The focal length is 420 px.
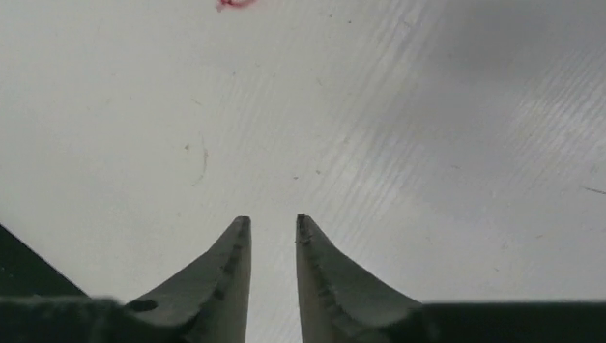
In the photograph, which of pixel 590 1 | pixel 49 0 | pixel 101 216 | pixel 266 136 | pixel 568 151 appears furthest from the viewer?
pixel 101 216

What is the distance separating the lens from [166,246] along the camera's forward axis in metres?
0.347

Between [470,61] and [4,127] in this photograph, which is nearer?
[470,61]

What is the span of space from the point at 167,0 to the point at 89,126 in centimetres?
13.3

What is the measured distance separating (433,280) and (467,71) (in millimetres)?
127

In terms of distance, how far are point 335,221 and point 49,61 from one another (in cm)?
26.1

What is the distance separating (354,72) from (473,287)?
144 mm

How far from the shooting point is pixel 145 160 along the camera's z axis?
32.0 cm

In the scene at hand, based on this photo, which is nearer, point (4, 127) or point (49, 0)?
point (49, 0)

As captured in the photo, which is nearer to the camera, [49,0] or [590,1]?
[590,1]

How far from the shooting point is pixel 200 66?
10.64 inches

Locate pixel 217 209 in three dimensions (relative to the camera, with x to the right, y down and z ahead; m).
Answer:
(-0.064, 0.028, 0.309)

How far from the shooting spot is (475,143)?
0.733 feet

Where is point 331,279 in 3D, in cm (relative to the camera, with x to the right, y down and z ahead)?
(0.6, 2.3, 8.9)

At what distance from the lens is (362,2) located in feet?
0.719

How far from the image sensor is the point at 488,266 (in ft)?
0.802

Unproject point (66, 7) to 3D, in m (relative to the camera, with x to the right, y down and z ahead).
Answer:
(-0.175, -0.122, 0.296)

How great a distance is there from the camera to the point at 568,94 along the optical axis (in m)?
0.200

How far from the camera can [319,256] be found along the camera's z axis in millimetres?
104

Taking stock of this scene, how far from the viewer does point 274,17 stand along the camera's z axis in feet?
0.788

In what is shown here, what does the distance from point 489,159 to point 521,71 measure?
46 mm

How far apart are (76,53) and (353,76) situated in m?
0.217

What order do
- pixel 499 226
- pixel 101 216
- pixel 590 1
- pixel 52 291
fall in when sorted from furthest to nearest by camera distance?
pixel 52 291 → pixel 101 216 → pixel 499 226 → pixel 590 1
